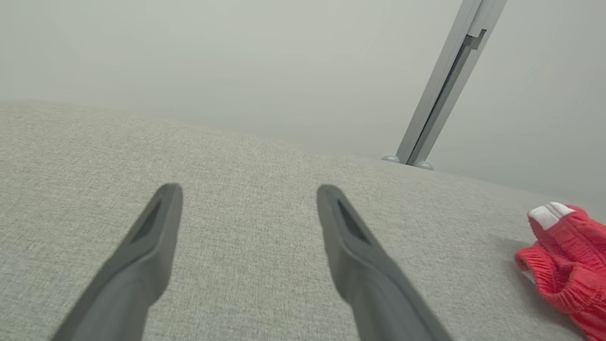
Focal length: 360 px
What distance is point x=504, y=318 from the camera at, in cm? 24.3
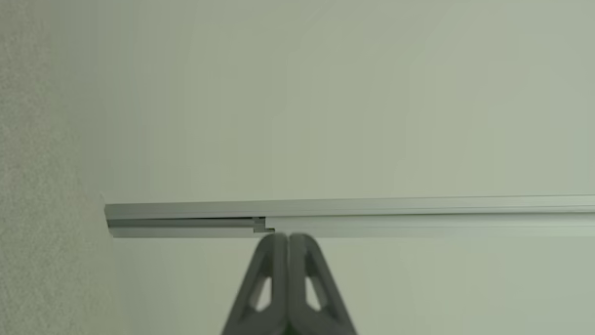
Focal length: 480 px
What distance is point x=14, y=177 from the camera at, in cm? 27.2
